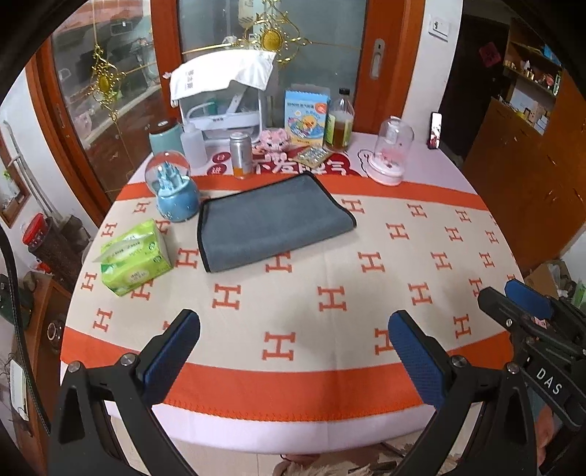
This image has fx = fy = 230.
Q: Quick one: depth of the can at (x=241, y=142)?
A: 0.464 m.
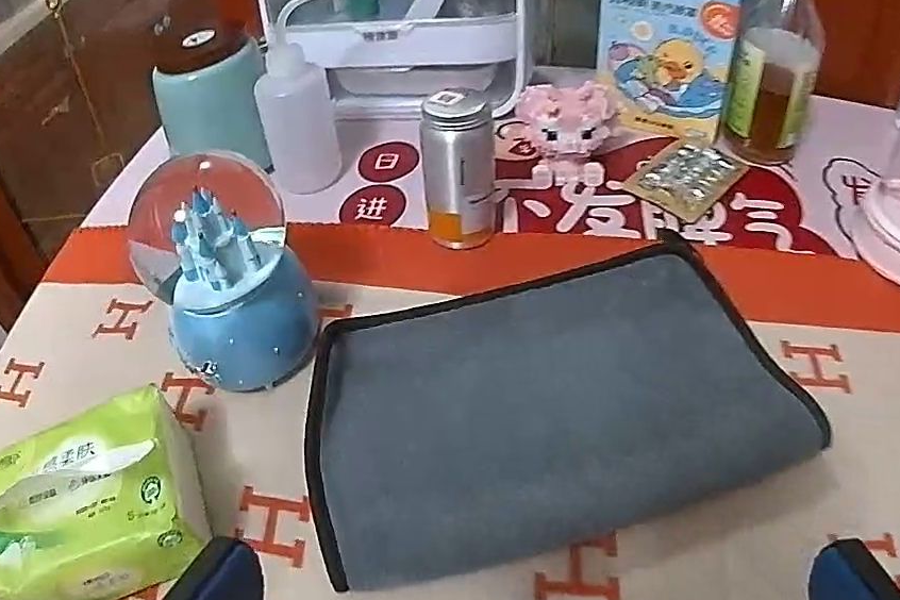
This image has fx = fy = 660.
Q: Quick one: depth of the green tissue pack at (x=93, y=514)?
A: 0.282 m.
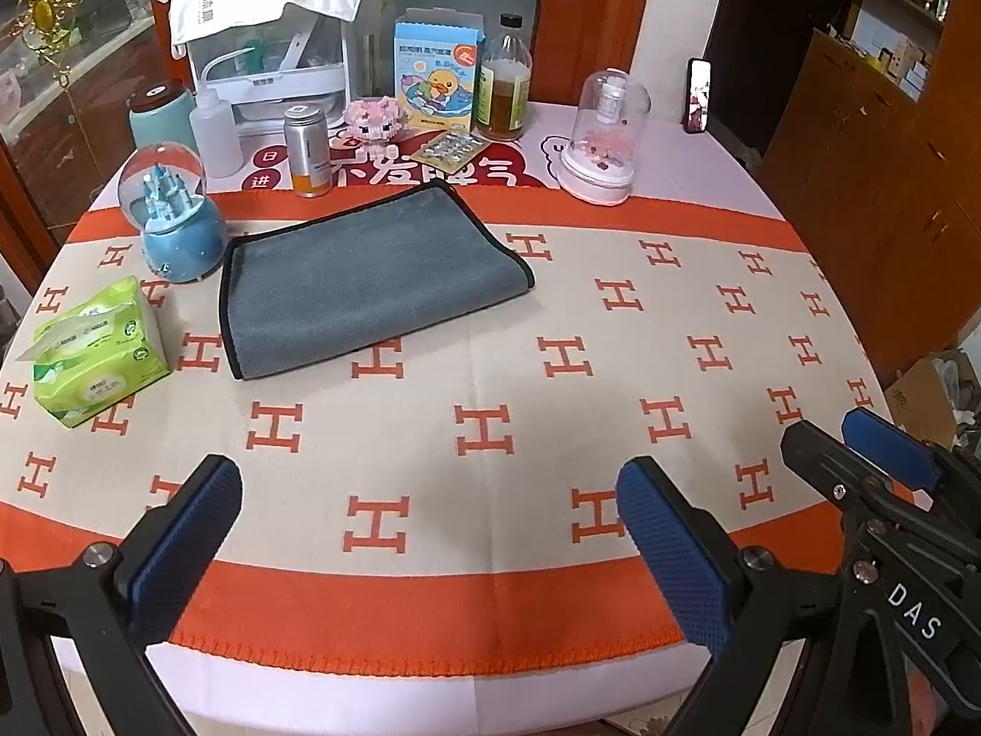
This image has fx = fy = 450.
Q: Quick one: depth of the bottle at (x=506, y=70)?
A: 0.547 m.
